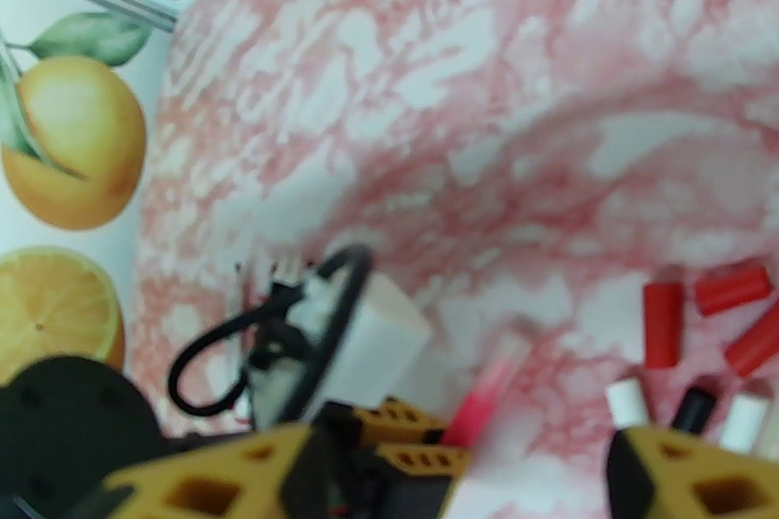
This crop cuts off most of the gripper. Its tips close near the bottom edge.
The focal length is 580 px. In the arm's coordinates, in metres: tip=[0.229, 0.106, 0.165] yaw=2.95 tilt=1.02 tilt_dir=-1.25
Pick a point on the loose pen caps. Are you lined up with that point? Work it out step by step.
Loose pen caps: pixel (663, 323)
Where the gripper would land, going straight down: (714, 403)
Error right in the image ≈ -0.020 m
Error up in the image ≈ 0.037 m
Image right, in the arm's axes = (cos(yaw), sin(yaw)) = (cos(2.95), sin(2.95)) = (-0.982, 0.190)
Image up, in the arm's axes = (-sin(yaw), cos(yaw)) = (-0.190, -0.982)
Move = error right × image right + error up × image up = -0.020 × (-0.982, 0.190) + 0.037 × (-0.190, -0.982) = (0.013, -0.040) m
New position = tip + move = (0.229, 0.106) + (0.013, -0.040) = (0.242, 0.066) m
Distance to move = √(0.013² + (-0.040)²) = 0.042 m
Lined up (within 0.02 m)? 0.042 ≥ 0.02, so no
